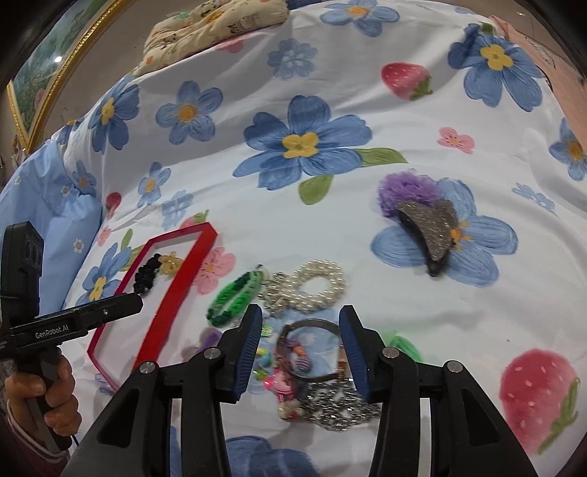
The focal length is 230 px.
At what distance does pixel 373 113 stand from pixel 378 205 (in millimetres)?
265

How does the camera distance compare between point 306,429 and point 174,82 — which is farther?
point 174,82

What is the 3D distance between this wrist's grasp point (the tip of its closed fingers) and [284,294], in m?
0.098

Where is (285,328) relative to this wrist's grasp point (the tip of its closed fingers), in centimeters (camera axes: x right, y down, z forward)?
(-1.2, 3.2, 6.7)

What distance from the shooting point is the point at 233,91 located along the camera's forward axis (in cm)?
40.8

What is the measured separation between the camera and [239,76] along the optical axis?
1.267 ft

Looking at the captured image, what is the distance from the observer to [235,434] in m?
0.141

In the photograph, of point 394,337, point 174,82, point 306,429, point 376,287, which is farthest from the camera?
point 174,82

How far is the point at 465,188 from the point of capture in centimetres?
23.7

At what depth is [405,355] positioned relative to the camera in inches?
2.89

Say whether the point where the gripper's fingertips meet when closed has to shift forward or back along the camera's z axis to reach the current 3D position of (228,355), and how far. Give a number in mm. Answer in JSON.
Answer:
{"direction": "back", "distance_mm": 52}

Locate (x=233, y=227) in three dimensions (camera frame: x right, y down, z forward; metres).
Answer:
(-0.100, -0.038, 0.340)

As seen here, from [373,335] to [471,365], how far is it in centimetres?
12.2

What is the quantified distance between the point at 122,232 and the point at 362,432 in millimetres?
712

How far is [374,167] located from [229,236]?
0.819ft

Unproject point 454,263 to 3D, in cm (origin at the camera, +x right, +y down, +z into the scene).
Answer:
(15.3, 1.1, 18.3)

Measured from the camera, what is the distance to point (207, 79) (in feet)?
1.252

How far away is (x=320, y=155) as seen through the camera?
0.388m

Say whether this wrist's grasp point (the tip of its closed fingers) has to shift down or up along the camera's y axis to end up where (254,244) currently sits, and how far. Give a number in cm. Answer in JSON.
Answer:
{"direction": "up", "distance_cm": 4.6}

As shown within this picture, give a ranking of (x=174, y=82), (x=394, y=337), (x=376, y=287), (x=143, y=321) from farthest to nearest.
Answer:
1. (x=174, y=82)
2. (x=143, y=321)
3. (x=376, y=287)
4. (x=394, y=337)

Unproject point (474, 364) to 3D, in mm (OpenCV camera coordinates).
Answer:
(140, 90, 122)

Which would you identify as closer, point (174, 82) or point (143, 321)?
point (143, 321)

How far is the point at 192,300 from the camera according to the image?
274 mm

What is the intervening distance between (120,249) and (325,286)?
563 millimetres

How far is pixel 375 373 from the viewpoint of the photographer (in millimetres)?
70

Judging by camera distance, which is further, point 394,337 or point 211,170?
point 211,170

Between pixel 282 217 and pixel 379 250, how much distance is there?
0.474 ft
